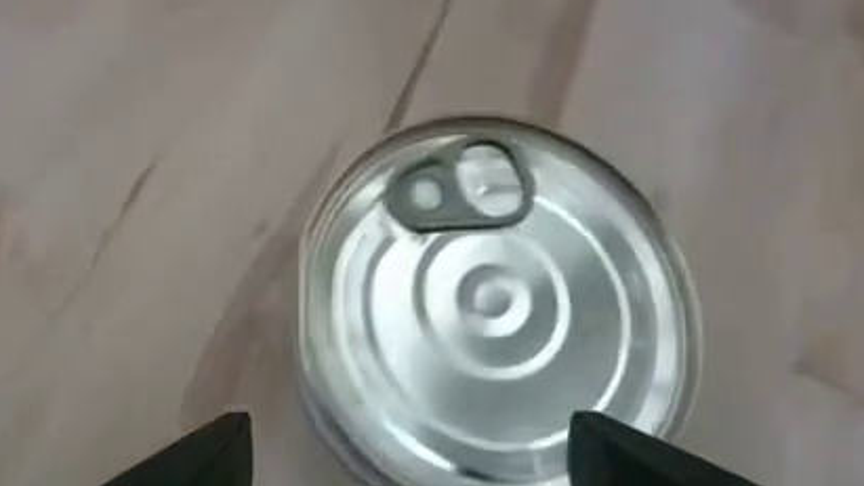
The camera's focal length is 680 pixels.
The left-right offset of the can at <492, 312> with respect to the end effector is 0.7 inches to the right.
From the hand camera's perspective, the can at <492, 312> is offset from the gripper centerline by 0.4 inches up.
The approach depth from the fingertips to the can at <492, 312> is about 1.3 inches.
